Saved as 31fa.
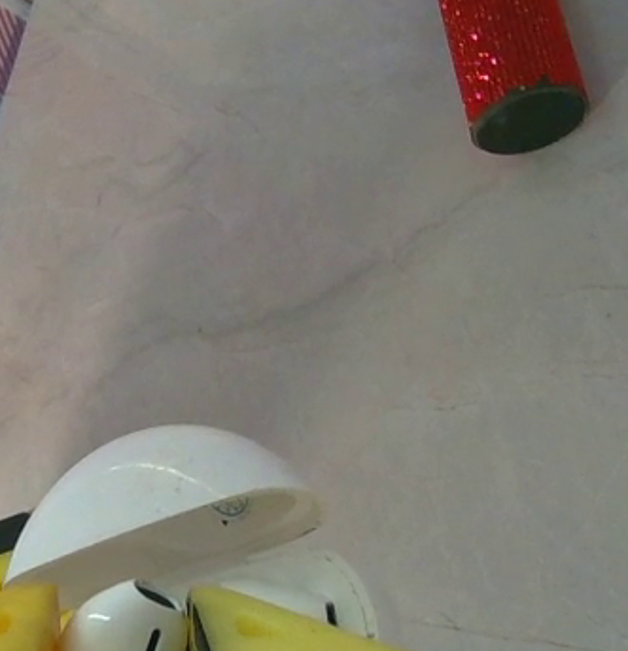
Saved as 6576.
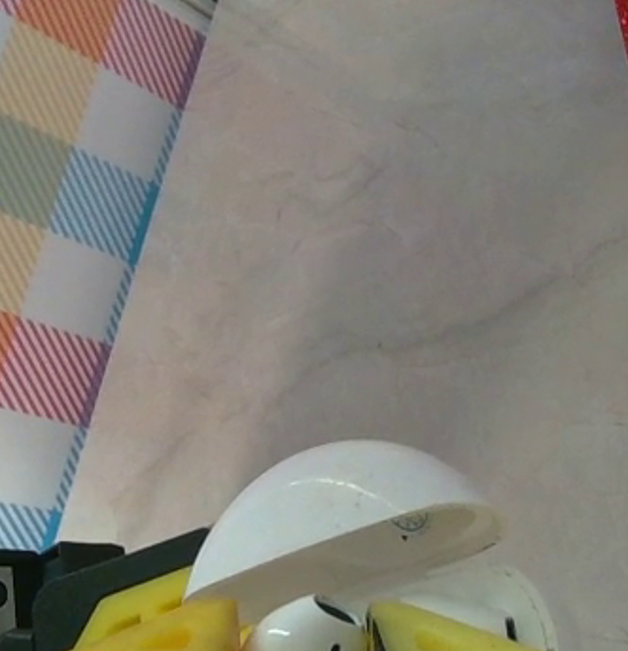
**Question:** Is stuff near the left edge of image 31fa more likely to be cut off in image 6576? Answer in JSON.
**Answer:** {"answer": "no"}

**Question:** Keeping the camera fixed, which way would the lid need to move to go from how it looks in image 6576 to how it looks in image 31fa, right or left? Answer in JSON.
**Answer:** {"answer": "left"}

